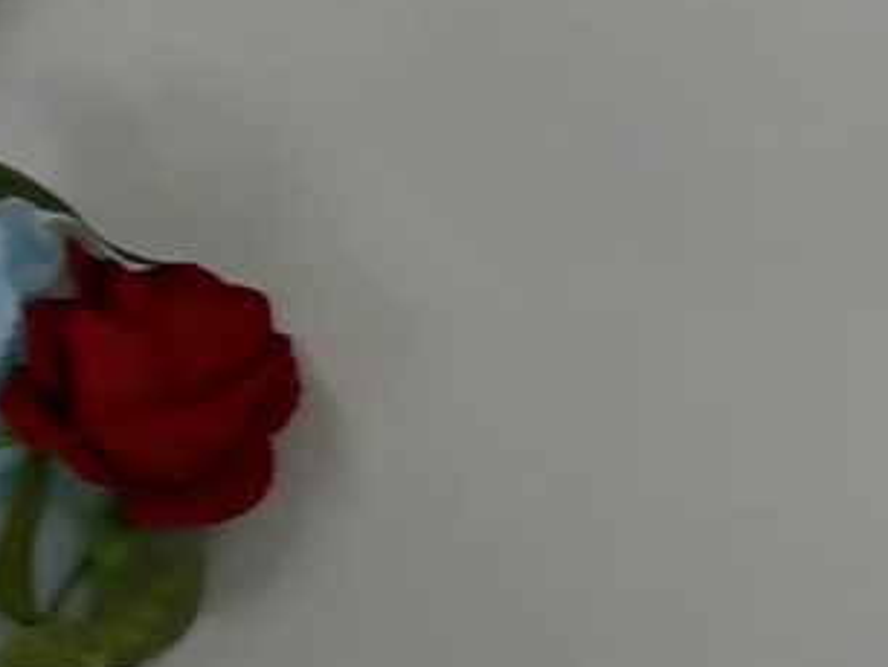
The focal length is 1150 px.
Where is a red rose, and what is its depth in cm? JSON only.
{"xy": [181, 398], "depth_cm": 33.6}
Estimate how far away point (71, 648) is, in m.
0.338
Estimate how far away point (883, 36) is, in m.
0.370
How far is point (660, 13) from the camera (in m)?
0.394
